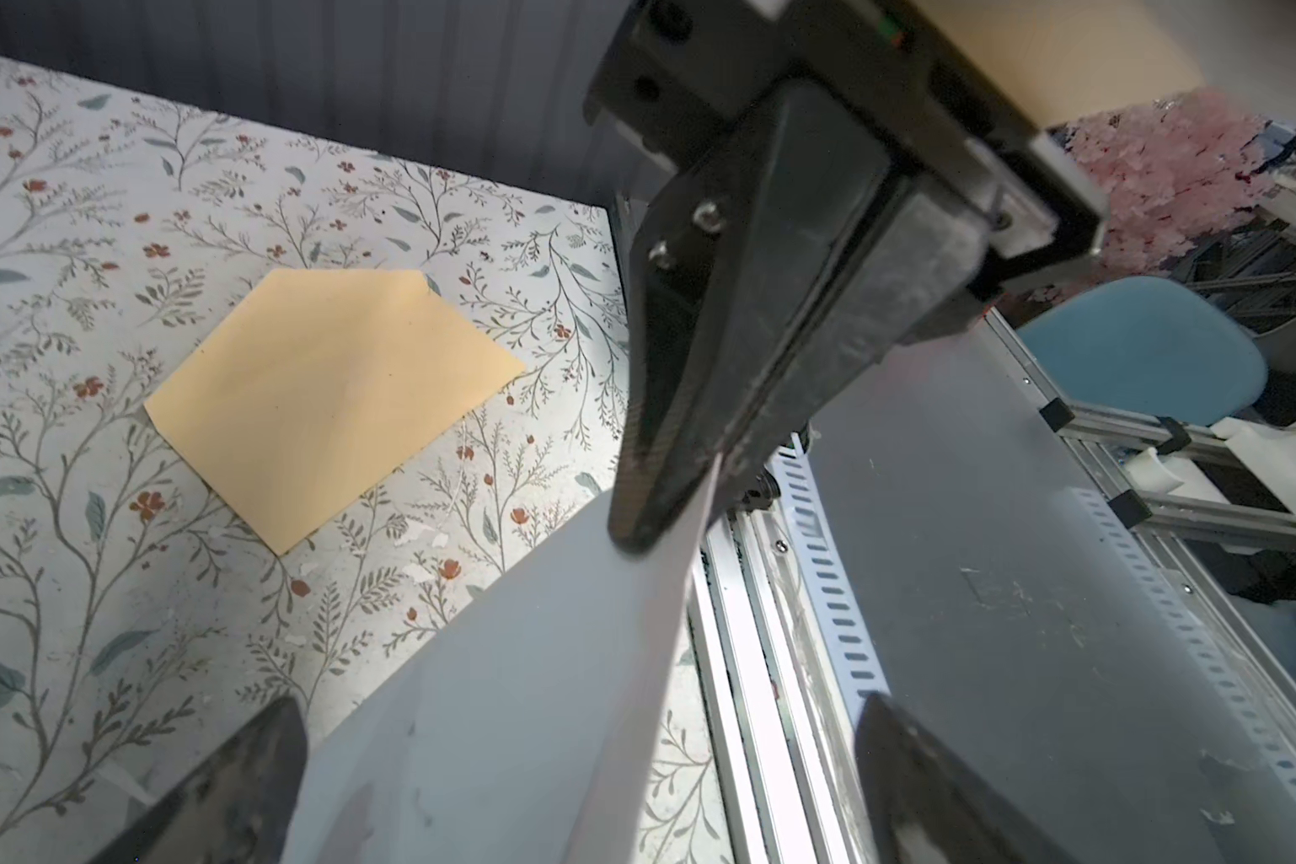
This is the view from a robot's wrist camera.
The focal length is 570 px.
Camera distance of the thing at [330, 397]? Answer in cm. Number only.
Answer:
38.7
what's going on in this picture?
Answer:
a dark robot gripper is pinching a pale sheet above a floral-patterned surface where a tan piece of paper lies, with metal rails, a blue chair and pink blossoms off to the right.
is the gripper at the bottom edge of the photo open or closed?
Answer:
it's open, with its two fingers spread wide apart.
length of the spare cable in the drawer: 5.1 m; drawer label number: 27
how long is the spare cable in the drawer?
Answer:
5.1 m
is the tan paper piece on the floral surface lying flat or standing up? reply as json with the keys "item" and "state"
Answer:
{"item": "tan paper piece", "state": "lying flat"}
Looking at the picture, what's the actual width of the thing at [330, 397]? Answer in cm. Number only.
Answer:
15.0
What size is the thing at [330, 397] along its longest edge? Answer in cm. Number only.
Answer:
22.1
